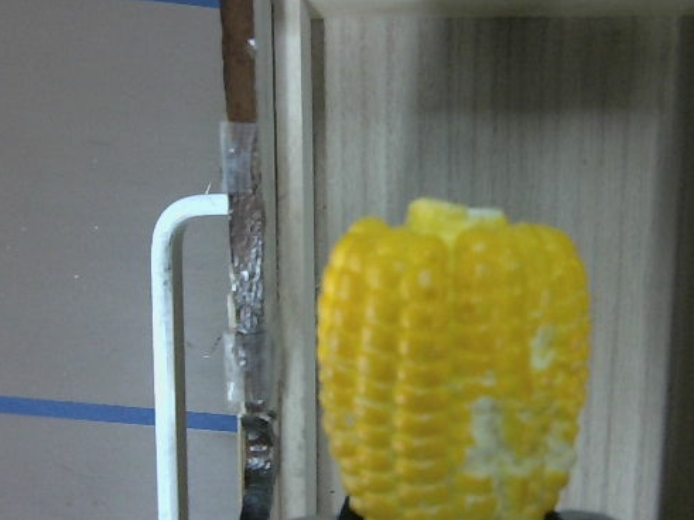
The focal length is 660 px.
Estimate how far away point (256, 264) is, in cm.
18.9
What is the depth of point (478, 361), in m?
0.106
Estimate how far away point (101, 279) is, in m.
0.373
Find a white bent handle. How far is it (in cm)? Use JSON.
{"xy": [168, 335], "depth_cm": 23.3}
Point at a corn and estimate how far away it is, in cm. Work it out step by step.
Pixel: (454, 311)
Opposite edges: (321, 392), (584, 392)
Span in pixels = 584 - 321 = 263 px
True span ≈ 4.6 cm
Distance = focal length · true span / span in pixels = 660 · 4.6 / 263 = 11.5 cm
